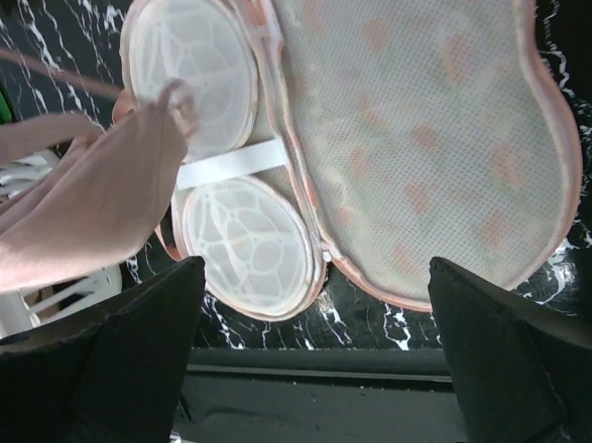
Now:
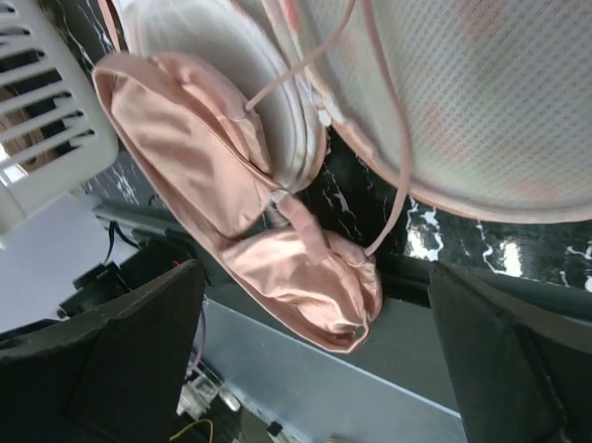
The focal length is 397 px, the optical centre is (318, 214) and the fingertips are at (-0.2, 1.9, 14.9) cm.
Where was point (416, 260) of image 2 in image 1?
[392, 351]
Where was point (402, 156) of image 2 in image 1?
[380, 277]
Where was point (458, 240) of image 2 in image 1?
[420, 330]
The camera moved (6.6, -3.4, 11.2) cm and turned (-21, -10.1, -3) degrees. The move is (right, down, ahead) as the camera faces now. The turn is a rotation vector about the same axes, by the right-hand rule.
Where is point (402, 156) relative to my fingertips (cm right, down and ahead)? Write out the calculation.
Match in image 1: (380, 277)
Lens distortion: small
Corrected for the turn = (380, 277) rotated by (21, 10.1, 3) degrees = (456, 134)
Disparity in x = 456 - 402 = 54 px
Pixels from centre = 456 - 318 = 138 px
Depth = (focal length · move right - pixels from centre · move ahead) / disparity = (397 · 6.6 - 138 · 11.2) / 54 = (2620.2 - 1545.6) / 54 = 1074.6 / 54 = 19.9 cm
Right of the camera = (x - centre x) · depth / focal length = (402 - 318) · 19.9 / 397 = 4.2 cm
Down from the camera = (y - centre y) · depth / focal length = (156 - 214) · 19.9 / 397 = -2.9 cm
From the fingertips = (right, down, depth) - fingertips = (4.2, -2.9, 19.9) - (-0.2, 1.9, 14.9) = (4.4, -4.8, 5.0) cm
If I closed now, would that point be between the fingertips? no
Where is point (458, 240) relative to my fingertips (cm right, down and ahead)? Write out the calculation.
Match in image 1: (420, 330)
Lens distortion: small
Corrected for the turn = (420, 330) rotated by (21, 10.1, 3) degrees = (491, 191)
Disparity in y = 191 - 240 = -49 px
Pixels from centre = 191 - 214 = -23 px
Depth = (focal length · move down - pixels from centre · move ahead) / disparity = (397 · (-3.4) - (-23) · 11.2) / (-49) = (-1349.8 - (-257.6)) / (-49) = -1092.2 / (-49) = 22.3 cm
Right of the camera = (x - centre x) · depth / focal length = (458 - 318) · 22.3 / 397 = 7.9 cm
Down from the camera = (y - centre y) · depth / focal length = (240 - 214) · 22.3 / 397 = 1.5 cm
From the fingertips = (right, down, depth) - fingertips = (7.9, 1.5, 22.3) - (-0.2, 1.9, 14.9) = (8.1, -0.4, 7.4) cm
If I closed now, would that point be between the fingertips? no
